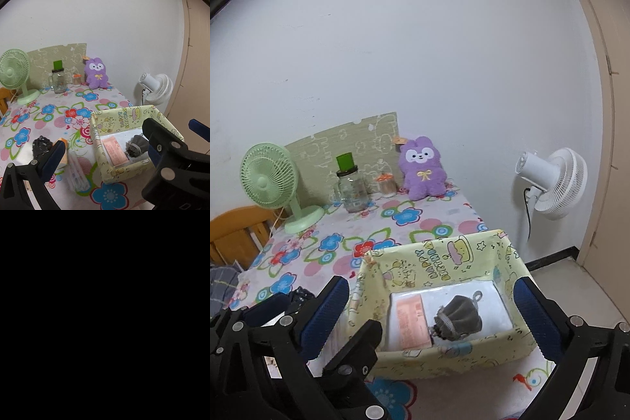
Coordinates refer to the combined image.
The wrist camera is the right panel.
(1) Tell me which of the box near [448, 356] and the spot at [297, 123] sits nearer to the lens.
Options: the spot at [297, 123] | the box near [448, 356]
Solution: the box near [448, 356]
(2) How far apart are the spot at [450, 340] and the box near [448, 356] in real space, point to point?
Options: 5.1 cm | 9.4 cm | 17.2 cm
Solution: 9.4 cm
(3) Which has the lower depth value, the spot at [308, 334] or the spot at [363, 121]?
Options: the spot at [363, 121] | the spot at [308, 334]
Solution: the spot at [308, 334]
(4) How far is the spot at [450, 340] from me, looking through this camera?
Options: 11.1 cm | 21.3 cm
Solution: 21.3 cm
